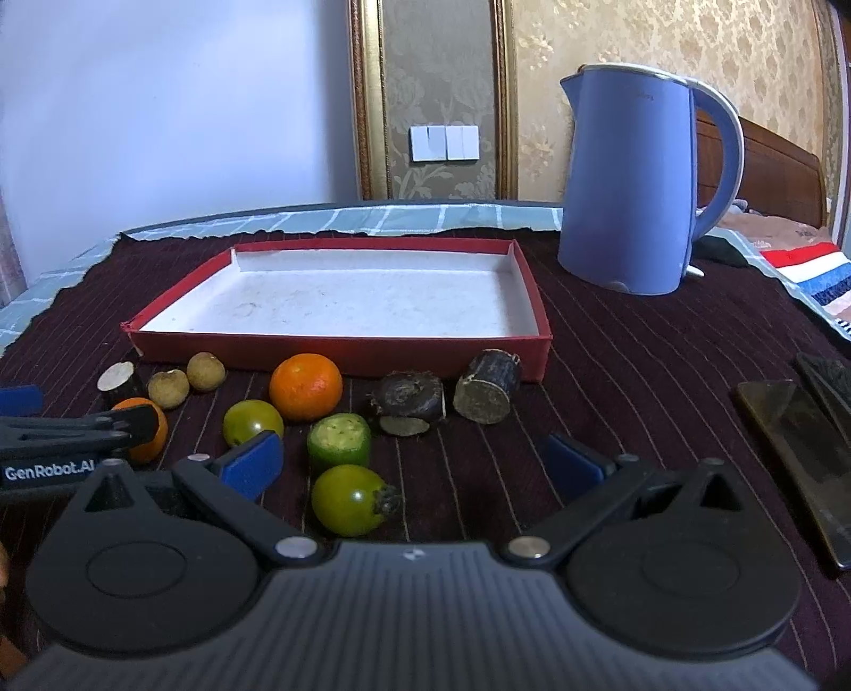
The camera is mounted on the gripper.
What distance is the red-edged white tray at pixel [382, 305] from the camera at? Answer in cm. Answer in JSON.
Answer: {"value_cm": 34.5}
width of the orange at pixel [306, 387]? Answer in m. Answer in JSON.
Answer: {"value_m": 0.043}
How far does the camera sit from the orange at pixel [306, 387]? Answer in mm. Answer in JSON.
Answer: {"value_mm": 217}
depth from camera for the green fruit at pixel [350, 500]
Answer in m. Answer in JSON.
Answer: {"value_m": 0.151}
